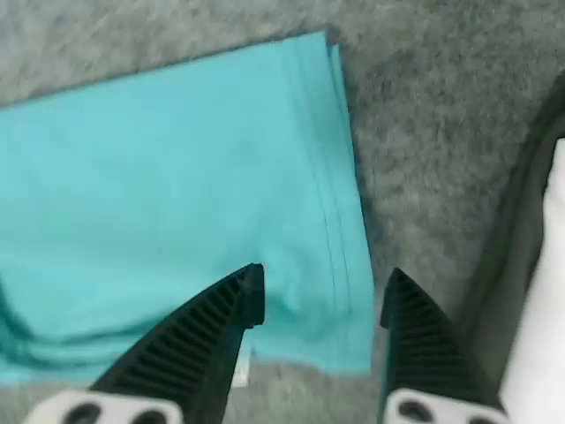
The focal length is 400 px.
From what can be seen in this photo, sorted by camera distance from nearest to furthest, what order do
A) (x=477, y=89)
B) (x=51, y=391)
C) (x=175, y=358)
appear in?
(x=175, y=358) < (x=477, y=89) < (x=51, y=391)

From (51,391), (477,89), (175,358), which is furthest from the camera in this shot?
(51,391)

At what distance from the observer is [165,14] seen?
182 mm

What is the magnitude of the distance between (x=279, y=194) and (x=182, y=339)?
11.1 cm

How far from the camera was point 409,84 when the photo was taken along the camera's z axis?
0.184 meters

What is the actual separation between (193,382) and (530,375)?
17.0cm

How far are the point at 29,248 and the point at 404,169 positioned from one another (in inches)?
7.62

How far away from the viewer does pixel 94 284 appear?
0.682 ft

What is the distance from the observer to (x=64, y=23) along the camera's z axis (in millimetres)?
184

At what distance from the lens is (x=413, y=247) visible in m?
0.198

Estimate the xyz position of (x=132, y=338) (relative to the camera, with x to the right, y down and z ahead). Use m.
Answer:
(-0.084, 0.067, 0.211)

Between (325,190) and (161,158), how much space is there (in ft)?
0.267

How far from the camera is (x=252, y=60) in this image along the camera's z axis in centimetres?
18.5

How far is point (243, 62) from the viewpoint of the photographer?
0.607ft

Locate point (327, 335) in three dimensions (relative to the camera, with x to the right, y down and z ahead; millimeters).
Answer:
(19, 62, 200)

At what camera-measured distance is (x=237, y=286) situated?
119mm

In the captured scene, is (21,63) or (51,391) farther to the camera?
(51,391)

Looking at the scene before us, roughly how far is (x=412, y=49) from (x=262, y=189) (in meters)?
0.094

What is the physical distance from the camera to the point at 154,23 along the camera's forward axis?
0.183 metres

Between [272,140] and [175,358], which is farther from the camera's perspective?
[272,140]

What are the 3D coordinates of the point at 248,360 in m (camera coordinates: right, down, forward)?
(-0.023, 0.079, 0.213)

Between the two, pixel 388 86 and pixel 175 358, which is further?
pixel 388 86
